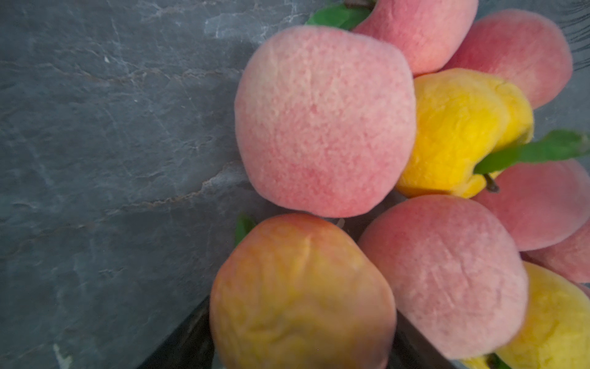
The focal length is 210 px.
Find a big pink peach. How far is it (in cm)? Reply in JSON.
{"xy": [324, 121], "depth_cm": 6.5}
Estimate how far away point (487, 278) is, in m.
0.08
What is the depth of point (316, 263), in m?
0.07
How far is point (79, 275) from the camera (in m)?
0.09
